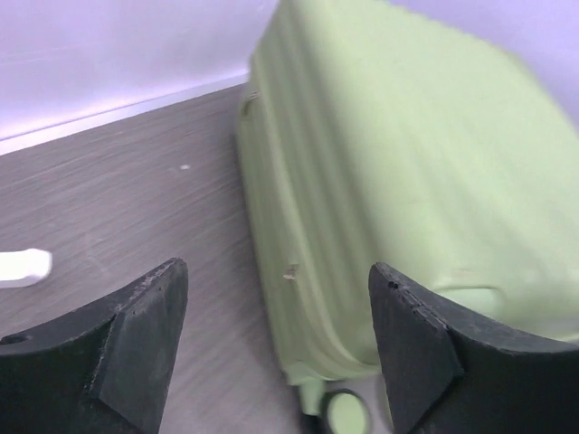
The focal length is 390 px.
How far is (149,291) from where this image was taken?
4.17 inches

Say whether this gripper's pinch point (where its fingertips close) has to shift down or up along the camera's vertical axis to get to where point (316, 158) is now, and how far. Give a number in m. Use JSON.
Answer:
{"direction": "up", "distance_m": 0.068}

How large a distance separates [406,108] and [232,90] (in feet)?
1.248

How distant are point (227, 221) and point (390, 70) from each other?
0.261m

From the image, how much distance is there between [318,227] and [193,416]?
21.7 cm

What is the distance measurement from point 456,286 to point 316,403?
205 millimetres

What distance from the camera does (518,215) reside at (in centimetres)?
31.7

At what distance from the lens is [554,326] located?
0.305m

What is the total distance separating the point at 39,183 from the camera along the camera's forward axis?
1.400ft

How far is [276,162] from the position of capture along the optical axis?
15.19 inches

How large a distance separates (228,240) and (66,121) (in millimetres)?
253

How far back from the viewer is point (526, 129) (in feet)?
1.387

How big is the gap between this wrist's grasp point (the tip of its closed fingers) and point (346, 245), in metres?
0.153

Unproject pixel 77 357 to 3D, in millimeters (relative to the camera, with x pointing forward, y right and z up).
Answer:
(69, -38, -25)

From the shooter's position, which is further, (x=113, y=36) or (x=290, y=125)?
(x=113, y=36)

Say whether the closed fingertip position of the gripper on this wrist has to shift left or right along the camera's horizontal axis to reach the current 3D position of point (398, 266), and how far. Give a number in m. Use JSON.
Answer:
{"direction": "right", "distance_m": 0.078}

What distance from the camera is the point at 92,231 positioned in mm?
422

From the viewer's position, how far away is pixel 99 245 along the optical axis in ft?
1.366

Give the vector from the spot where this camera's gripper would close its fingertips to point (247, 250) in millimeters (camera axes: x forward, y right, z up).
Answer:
(340, -48, -23)

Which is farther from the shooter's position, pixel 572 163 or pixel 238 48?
pixel 238 48

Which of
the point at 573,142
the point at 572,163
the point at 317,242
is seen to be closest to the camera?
the point at 317,242

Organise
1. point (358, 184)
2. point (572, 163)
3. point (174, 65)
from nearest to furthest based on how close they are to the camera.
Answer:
point (358, 184), point (572, 163), point (174, 65)

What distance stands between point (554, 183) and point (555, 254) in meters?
0.103

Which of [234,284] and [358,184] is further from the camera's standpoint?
[234,284]

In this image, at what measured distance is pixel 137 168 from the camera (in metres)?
0.488

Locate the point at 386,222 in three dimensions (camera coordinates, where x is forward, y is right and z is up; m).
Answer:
(0.274, 0.068, -0.004)

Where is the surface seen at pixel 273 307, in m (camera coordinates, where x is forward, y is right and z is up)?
(0.398, -0.016, -0.093)
